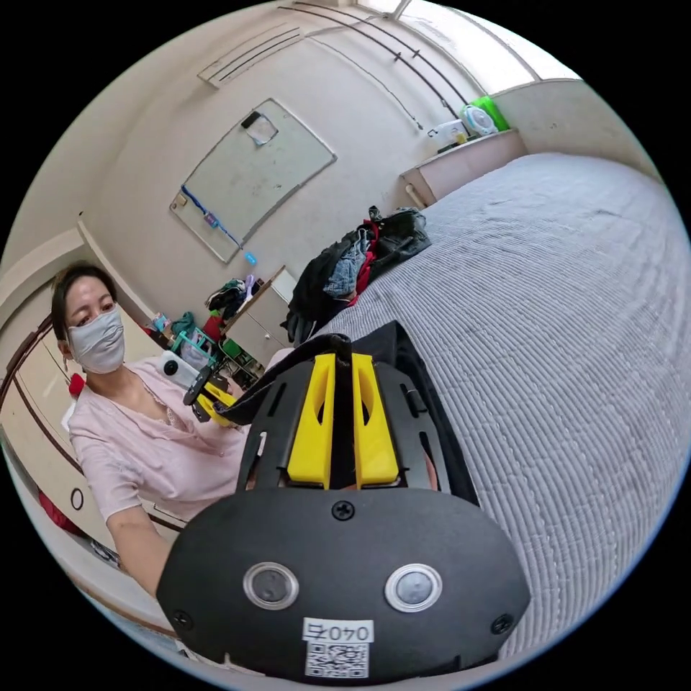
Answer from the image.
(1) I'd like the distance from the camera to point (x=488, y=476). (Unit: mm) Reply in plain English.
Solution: Seen from the camera, point (x=488, y=476) lies at a depth of 178mm.
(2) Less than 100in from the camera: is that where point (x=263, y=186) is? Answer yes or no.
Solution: Yes.
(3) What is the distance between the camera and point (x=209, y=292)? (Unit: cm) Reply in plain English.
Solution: In camera coordinates, point (x=209, y=292) has a depth of 179.5cm.
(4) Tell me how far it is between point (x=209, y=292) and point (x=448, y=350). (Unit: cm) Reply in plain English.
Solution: The real-world distance between point (x=209, y=292) and point (x=448, y=350) is approximately 227.6cm.
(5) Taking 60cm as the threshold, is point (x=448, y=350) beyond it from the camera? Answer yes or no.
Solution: No.
